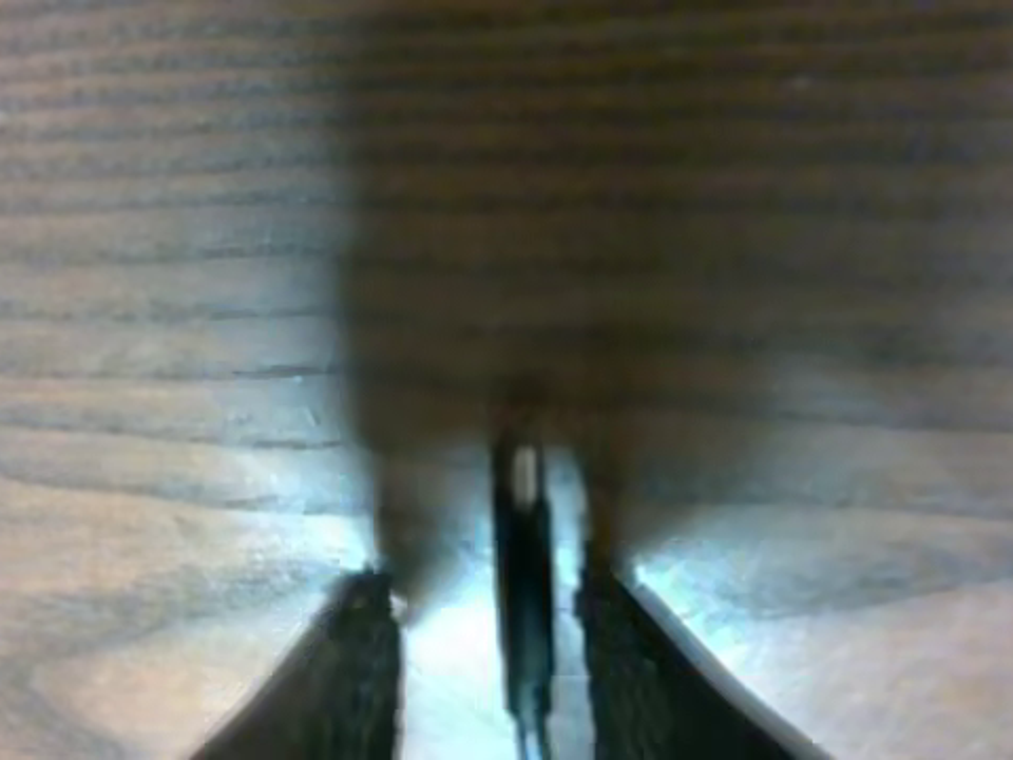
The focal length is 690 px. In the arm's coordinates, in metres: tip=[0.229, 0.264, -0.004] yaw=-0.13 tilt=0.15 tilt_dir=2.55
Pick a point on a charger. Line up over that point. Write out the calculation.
Charger: at (524, 537)
Where the gripper would land: (473, 598)
Error right in the image ~ 0.008 m
Error up in the image ~ 0.011 m
Image right, in the arm's axes = (cos(yaw), sin(yaw)) = (cos(-0.13), sin(-0.13)) = (0.992, -0.130)
Image up, in the arm's axes = (-sin(yaw), cos(yaw)) = (0.130, 0.992)
Move = error right * image right + error up * image up = 0.008 * (0.992, -0.130) + 0.011 * (0.130, 0.992) = (0.009, 0.010) m
Target = tip + move = (0.229, 0.264) + (0.009, 0.010) = (0.238, 0.274) m
Distance to move = sqrt(0.009**2 + 0.010**2) = 0.013 m
Lined up to begin with (within 0.02 m)? 0.013 < 0.02, so yes
